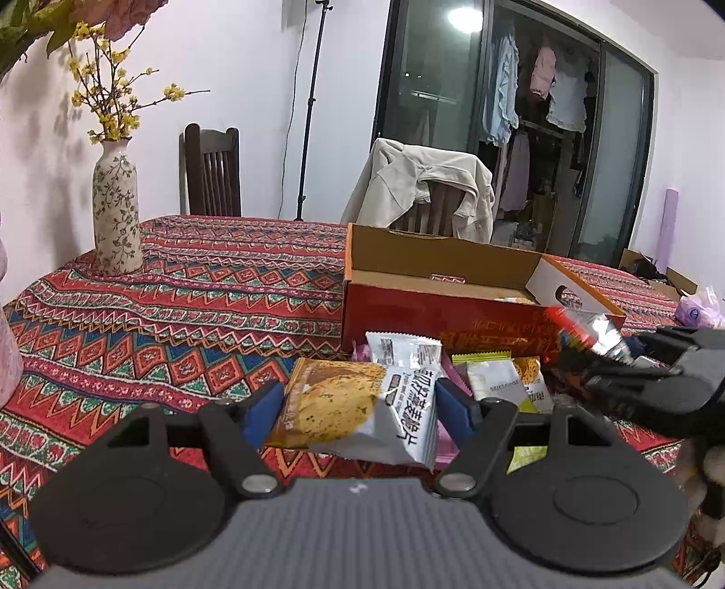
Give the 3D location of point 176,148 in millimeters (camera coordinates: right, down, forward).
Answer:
(-465, -389, 708)

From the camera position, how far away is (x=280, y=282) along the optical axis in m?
0.434

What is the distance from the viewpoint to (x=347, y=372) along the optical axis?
0.453ft

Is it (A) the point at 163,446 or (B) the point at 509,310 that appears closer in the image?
(A) the point at 163,446

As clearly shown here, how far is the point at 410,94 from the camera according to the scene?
183.3 cm

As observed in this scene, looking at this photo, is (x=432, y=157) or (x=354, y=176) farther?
(x=354, y=176)

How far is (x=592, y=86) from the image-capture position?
83.79 inches

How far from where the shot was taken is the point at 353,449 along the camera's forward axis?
117 mm

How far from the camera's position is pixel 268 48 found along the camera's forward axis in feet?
3.897

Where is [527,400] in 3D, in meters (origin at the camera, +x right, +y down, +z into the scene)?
(0.122, 0.072, 0.218)

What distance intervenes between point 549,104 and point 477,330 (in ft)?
10.472

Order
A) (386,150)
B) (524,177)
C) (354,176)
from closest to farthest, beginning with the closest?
(386,150) → (354,176) → (524,177)

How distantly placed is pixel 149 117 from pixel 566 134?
4.148 metres

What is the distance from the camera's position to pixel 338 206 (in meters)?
1.923

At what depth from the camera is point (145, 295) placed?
351mm

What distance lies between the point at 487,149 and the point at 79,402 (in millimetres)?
3456

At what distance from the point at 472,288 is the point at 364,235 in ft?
0.609

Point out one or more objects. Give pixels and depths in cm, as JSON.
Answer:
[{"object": "cracker packet", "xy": [358, 410], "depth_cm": 12.2}, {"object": "open red cardboard box", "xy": [435, 313], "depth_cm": 29.4}, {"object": "patterned tablecloth", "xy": [181, 317], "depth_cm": 32.3}, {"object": "flowered vase", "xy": [116, 209], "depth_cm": 35.4}]
